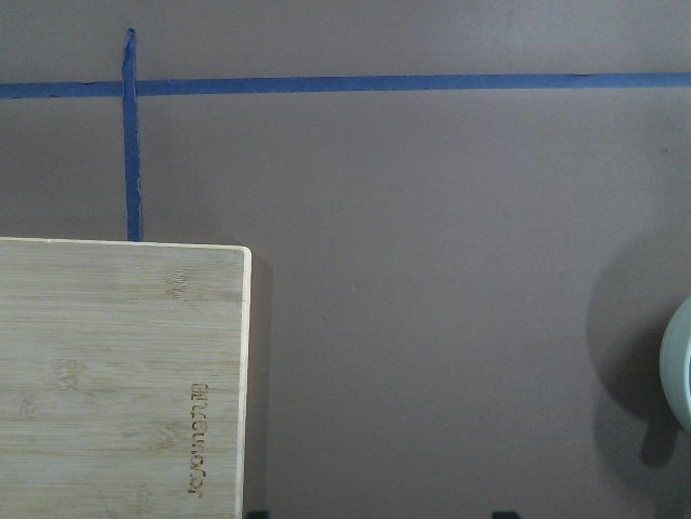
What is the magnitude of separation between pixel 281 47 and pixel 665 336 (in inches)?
12.27

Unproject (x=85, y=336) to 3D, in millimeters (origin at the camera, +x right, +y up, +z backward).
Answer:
(-160, -46, -309)

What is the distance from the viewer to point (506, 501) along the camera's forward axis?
34.2 cm

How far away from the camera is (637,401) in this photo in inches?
13.73

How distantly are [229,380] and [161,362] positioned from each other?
1.70 inches

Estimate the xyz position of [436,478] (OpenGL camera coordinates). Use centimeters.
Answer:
(6.1, -14.6, -33.9)

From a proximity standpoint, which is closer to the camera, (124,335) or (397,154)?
(124,335)

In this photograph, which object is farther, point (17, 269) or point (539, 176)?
point (539, 176)

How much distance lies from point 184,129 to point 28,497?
0.248m

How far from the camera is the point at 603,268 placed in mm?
348

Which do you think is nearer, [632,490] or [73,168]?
[73,168]

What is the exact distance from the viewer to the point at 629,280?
1.146 feet

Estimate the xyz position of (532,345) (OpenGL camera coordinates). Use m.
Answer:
(0.128, -0.057, -0.344)

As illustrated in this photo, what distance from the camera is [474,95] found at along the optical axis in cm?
34.3

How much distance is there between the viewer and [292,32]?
0.334 metres

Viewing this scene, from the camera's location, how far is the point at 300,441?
0.332m

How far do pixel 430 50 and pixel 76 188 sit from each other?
25.1cm

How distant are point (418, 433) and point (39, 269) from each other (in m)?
0.263

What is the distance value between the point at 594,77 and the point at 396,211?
0.550ft

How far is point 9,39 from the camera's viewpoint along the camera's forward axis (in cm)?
32.2

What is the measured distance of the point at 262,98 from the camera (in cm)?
33.3
